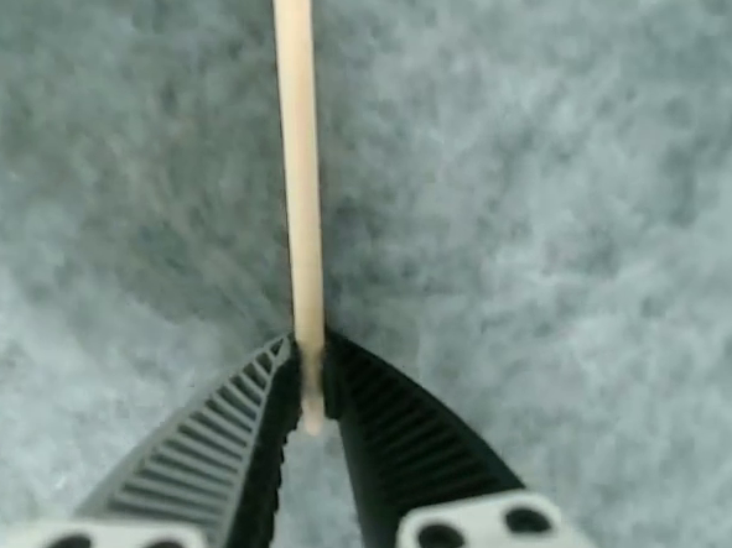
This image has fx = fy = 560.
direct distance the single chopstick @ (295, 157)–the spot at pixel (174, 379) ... 5.7 centimetres
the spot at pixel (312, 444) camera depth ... 13.0 centimetres
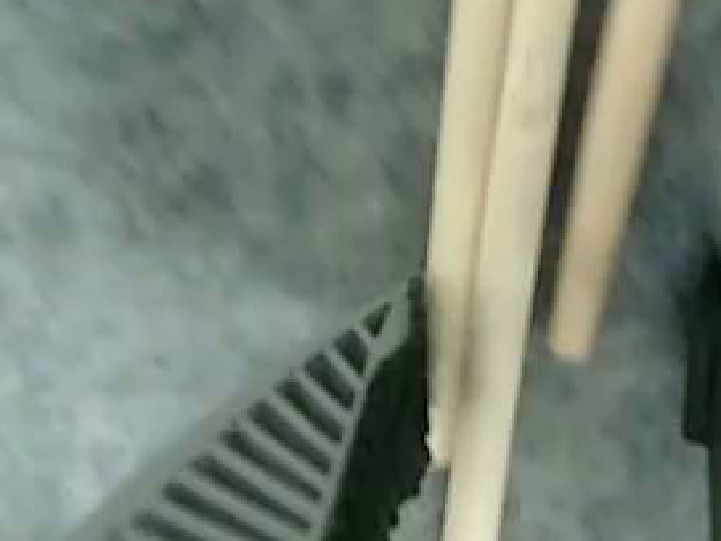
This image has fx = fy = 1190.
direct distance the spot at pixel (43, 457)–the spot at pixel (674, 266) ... 7.0 centimetres
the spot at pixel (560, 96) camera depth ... 10.7 centimetres
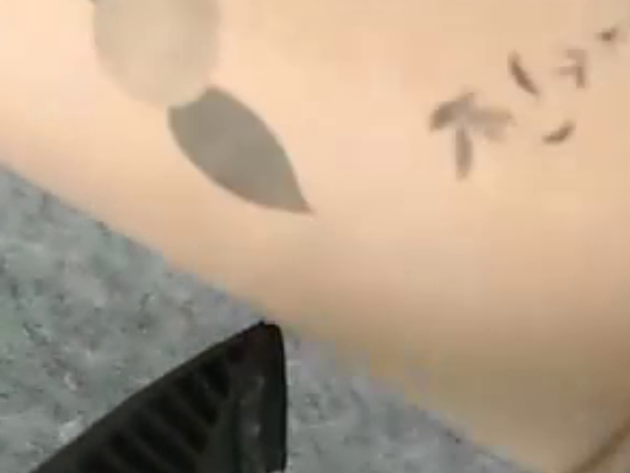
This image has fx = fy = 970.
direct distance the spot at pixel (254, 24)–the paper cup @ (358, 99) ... 1.3 centimetres
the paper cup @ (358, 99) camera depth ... 9.1 centimetres
